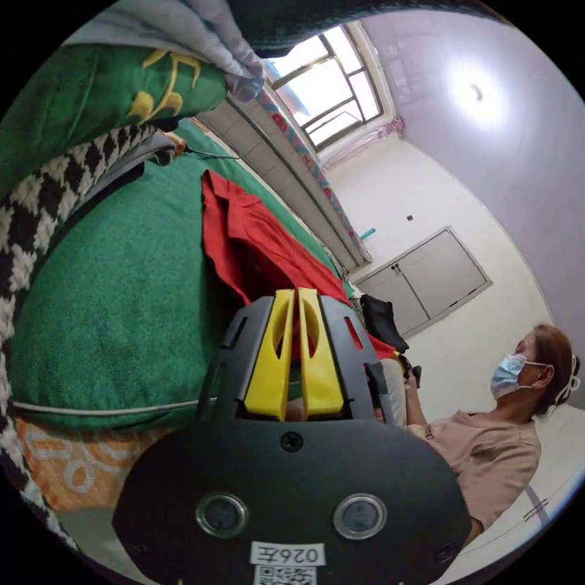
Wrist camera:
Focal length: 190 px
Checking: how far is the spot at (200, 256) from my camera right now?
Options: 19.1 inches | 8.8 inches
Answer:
8.8 inches
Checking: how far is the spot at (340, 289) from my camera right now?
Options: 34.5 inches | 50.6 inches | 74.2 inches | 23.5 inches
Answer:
34.5 inches
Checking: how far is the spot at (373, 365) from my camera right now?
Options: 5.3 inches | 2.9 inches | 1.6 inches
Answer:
2.9 inches
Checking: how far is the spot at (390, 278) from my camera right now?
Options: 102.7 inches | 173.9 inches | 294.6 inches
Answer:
102.7 inches
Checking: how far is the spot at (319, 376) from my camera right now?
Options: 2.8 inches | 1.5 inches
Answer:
2.8 inches
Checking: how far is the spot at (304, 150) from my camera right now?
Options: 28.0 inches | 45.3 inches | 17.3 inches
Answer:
45.3 inches
